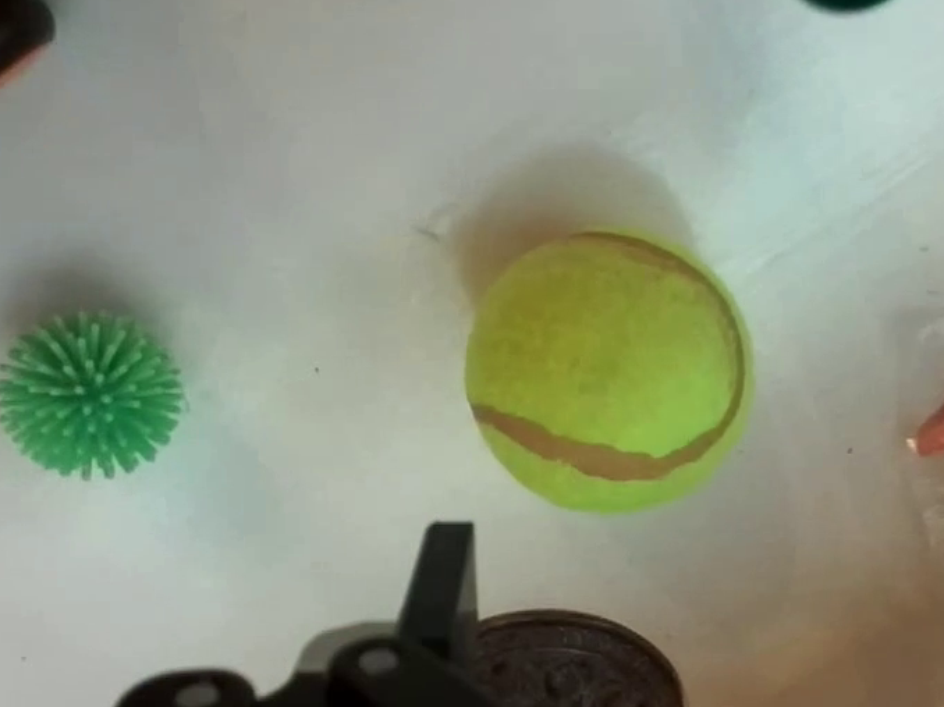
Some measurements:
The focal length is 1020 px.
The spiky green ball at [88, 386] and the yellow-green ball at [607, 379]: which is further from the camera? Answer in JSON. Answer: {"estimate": "spiky green ball"}
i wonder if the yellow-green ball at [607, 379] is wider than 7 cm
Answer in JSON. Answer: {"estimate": false}
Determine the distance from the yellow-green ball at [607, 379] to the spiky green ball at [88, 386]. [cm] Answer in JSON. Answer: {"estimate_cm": 11.5}
